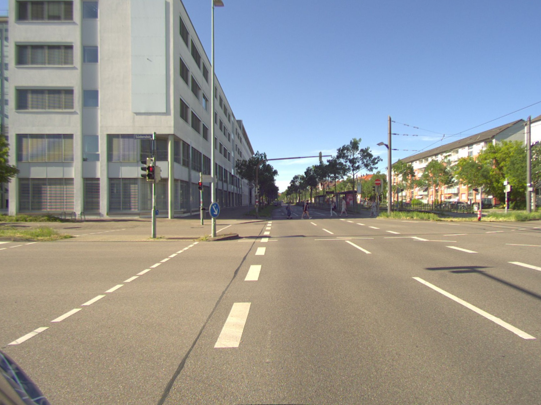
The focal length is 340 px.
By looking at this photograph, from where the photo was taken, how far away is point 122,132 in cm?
2771

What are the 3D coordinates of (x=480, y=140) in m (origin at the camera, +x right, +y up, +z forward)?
(45.27, 12.95, 71.39)

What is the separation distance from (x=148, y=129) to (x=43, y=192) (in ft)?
32.9

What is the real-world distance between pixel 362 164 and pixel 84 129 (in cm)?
2920

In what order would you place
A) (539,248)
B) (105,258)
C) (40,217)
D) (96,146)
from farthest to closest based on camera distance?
1. (96,146)
2. (40,217)
3. (539,248)
4. (105,258)

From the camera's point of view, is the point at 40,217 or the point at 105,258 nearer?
the point at 105,258

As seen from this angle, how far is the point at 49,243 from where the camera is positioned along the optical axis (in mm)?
12712

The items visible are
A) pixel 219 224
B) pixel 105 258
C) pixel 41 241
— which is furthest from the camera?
pixel 219 224

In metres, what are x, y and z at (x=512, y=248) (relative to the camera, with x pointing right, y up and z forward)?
(7.38, -1.37, 10.13)

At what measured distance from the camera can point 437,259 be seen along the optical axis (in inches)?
329

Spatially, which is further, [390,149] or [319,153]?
[319,153]

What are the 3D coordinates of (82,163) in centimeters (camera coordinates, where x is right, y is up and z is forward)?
(-1529, 311, 2785)

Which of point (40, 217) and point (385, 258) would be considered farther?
point (40, 217)

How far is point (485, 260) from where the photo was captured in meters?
8.08

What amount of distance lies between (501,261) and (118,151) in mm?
27495

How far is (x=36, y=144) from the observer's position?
27894 mm

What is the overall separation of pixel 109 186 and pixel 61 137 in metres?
7.49

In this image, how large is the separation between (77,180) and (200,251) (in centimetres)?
2244

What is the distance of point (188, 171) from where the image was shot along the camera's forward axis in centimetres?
3310

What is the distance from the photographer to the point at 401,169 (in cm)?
5338

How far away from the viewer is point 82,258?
9.31m

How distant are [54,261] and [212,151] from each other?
3727 cm

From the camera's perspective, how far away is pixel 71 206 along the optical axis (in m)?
28.2
